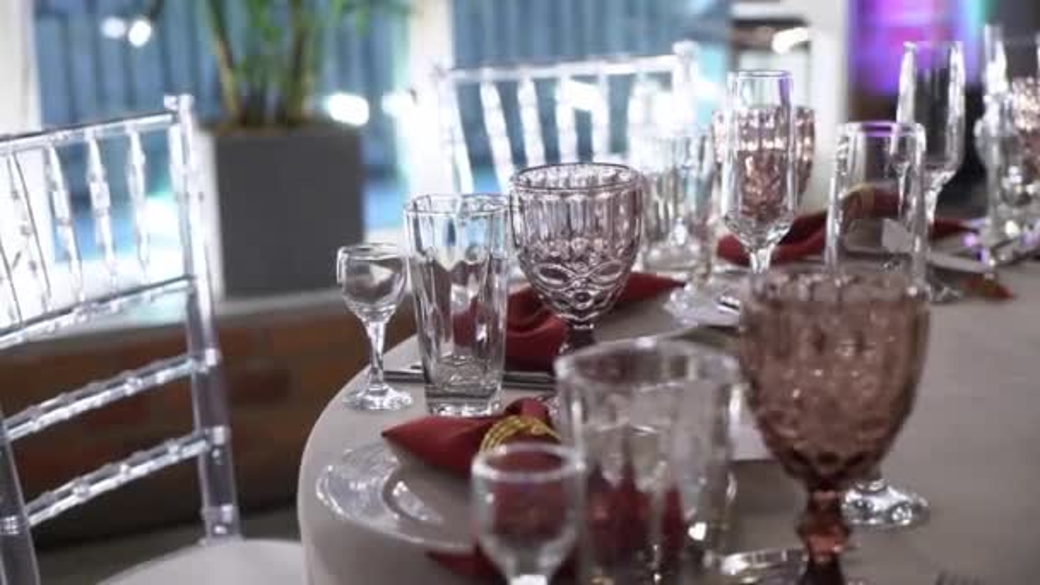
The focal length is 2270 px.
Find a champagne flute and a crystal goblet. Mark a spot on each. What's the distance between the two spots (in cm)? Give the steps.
Champagne flute: at (938, 120), depth ≈ 174.5 cm
Crystal goblet: at (577, 238), depth ≈ 145.3 cm
Offset across the image ≈ 30.1 cm
Depth offset = 174.5 - 145.3 = 29.2 cm
Total distance = sqrt(offset across the image^2 + depth offset^2) = sqrt(30.1^2 + 29.2^2) = 41.9 cm
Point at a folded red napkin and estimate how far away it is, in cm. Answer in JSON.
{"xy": [811, 240], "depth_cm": 176.9}
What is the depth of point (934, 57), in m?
1.74
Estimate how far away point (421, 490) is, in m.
1.32
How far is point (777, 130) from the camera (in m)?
1.58
